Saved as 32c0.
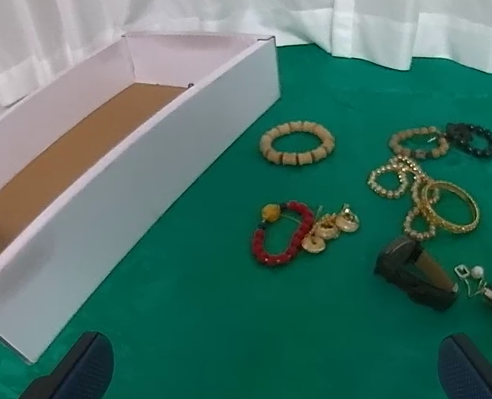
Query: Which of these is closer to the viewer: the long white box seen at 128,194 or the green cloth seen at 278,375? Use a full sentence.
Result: Depth-wise, of the long white box seen at 128,194 and the green cloth seen at 278,375, the nearer is the green cloth.
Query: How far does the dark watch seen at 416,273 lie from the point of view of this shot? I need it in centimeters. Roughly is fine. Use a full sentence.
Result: Along the camera's viewing axis, the dark watch seen at 416,273 is 29 centimeters out.
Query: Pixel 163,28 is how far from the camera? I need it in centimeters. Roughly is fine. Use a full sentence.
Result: From where the picture was taken, pixel 163,28 is about 72 centimeters away.
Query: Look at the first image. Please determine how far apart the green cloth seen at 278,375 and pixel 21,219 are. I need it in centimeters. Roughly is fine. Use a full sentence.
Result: A string stretched from the green cloth seen at 278,375 to pixel 21,219 would measure 39 centimeters.
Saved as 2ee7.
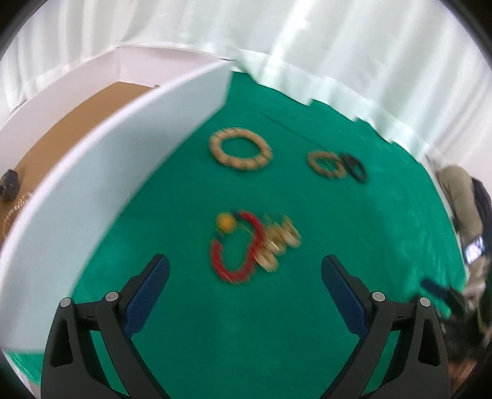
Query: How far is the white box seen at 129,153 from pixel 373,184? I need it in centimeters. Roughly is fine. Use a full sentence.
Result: From the white box seen at 129,153 to pixel 373,184 it is 41 centimeters.
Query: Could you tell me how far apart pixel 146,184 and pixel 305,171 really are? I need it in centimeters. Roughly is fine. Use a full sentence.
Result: From pixel 146,184 to pixel 305,171 it is 23 centimeters.
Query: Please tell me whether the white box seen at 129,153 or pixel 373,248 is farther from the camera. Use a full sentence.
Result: Between the white box seen at 129,153 and pixel 373,248, the greater distance from the camera belongs to pixel 373,248.
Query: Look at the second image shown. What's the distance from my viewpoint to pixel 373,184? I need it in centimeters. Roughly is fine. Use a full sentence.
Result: The camera depth at pixel 373,184 is 32 centimeters.
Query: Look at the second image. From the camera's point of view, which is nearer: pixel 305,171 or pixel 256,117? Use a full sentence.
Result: Of pixel 305,171 and pixel 256,117, the shallower in depth is pixel 305,171.
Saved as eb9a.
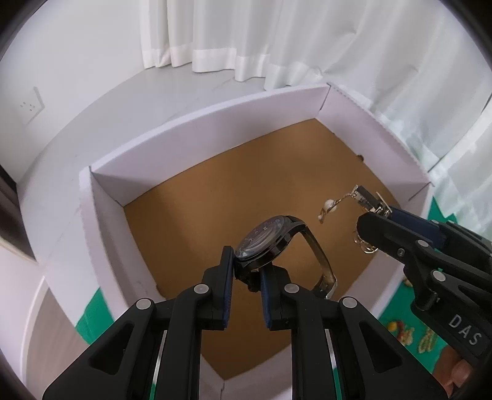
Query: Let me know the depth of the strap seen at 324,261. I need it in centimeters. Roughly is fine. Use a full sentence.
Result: The distance from the camera to the strap seen at 324,261 is 11 centimeters.
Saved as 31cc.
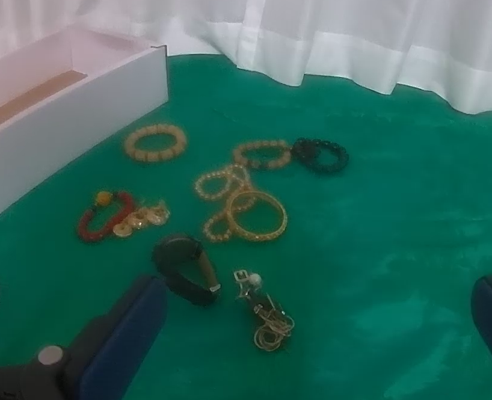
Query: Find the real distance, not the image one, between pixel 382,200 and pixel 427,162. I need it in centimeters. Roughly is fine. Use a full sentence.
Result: A string stretched from pixel 382,200 to pixel 427,162 would measure 12 centimeters.
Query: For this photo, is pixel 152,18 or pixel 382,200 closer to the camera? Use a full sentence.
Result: When pixel 152,18 and pixel 382,200 are compared by distance to the camera, the closer is pixel 382,200.
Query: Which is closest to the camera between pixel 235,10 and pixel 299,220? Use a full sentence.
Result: From the camera's viewpoint, the closer of pixel 235,10 and pixel 299,220 is pixel 299,220.
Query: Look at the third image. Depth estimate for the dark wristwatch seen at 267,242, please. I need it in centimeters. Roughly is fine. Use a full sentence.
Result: The dark wristwatch seen at 267,242 has a depth from the camera of 9 centimeters.
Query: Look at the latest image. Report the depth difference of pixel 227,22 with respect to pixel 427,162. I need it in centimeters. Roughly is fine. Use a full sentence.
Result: The distance from the camera to pixel 227,22 exceeds that to pixel 427,162 by 20 centimeters.
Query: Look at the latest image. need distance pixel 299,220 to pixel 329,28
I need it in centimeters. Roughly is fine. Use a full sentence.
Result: From pixel 299,220 to pixel 329,28 it is 42 centimeters.
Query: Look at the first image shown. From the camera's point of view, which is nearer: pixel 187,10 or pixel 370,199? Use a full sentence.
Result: Between pixel 370,199 and pixel 187,10, the nearer to the camera turns out to be pixel 370,199.
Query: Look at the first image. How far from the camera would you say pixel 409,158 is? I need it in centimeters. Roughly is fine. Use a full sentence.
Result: The z-distance from the camera to pixel 409,158 is 43 centimeters.
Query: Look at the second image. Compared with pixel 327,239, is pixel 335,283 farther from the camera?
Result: No.
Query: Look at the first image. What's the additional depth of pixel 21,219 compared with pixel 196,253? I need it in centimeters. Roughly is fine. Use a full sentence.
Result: The extra depth of pixel 21,219 over pixel 196,253 is 9 centimeters.
